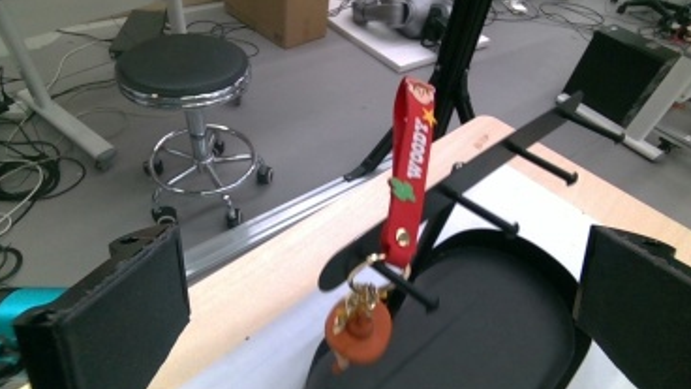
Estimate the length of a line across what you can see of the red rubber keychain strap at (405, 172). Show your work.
Physical span ~ 1.7 cm
Edges: (393, 171), (427, 175)
Span in the image = sqrt((427 - 393)**2 + (175 - 171)**2) = 34 px
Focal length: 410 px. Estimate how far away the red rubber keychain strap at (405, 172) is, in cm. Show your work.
Distance = focal length * physical span / span in the image = 410 * 1.7 / 34 = 20.5 cm
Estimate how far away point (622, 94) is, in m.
1.76
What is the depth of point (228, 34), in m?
2.10
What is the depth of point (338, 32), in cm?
221.7
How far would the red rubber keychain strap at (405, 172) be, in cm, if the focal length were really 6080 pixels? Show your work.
Distance = focal length * physical span / span in the image = 6080 * 1.7 / 34 = 304.0 cm
